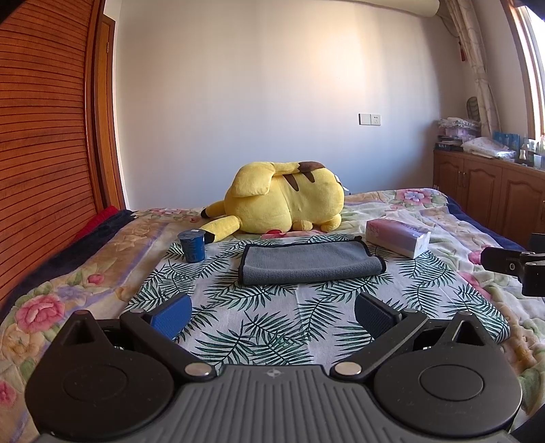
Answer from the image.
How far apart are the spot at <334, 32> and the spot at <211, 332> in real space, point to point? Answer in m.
1.978 meters
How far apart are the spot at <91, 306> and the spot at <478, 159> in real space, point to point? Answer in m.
1.935 meters
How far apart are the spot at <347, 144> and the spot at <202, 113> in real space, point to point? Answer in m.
1.049 meters
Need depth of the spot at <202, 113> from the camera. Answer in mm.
1573 millimeters
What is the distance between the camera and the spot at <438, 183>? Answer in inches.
65.9 inches
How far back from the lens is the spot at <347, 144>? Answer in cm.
167.6 centimeters
